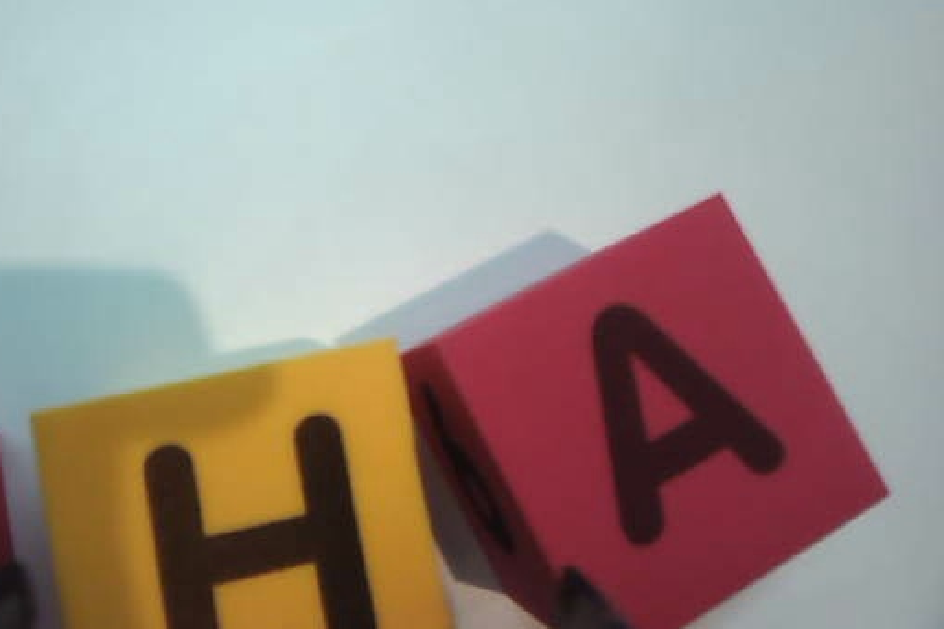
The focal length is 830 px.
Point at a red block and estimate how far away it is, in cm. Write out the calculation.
Location: (635, 422)
Endpoints: (553, 277), (727, 596)
Size in pixels = √((727 − 553)² + (596 − 277)²) = 363 px
Physical size ≈ 4.9 cm
Distance from the camera = focal length × physical size / size in pixels = 830 × 4.9 / 363 = 11.2 cm
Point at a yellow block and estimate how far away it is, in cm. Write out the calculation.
Location: (210, 587)
Endpoints: (61, 592), (426, 519)
Size in pixels = √((426 − 61)² + (592 − 519)²) = 372 px
Physical size ≈ 4.7 cm
Distance from the camera = focal length × physical size / size in pixels = 830 × 4.7 / 372 = 10.5 cm
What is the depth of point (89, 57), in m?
0.17
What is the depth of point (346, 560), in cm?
11.0
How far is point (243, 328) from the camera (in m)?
0.16
